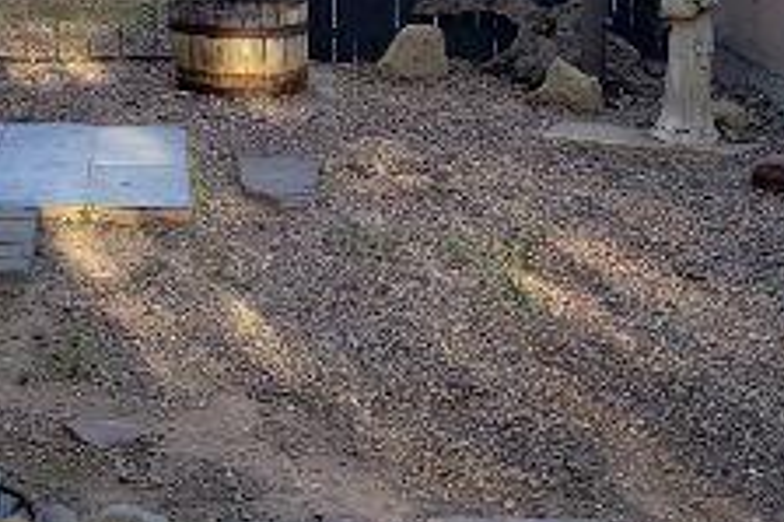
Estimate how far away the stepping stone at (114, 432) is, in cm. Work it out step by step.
Edge pixels: (66, 429), (154, 436)
Physical size ≈ 23.4 cm
Size in the image = √((154 − 66)² + (436 − 429)²) = 88 px
Focal length ≈ 2060 px
Depth = focal length × physical size ÷ size in the image = 2060 × 23.4 ÷ 88 = 547.8 cm
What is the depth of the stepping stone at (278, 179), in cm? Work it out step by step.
Edge pixels: (238, 179), (320, 179)
Physical size ≈ 33.8 cm
Size in the image = 320 − 238 = 82 px
Depth = focal length × physical size ÷ size in the image = 2060 × 33.8 ÷ 82 = 849.1 cm
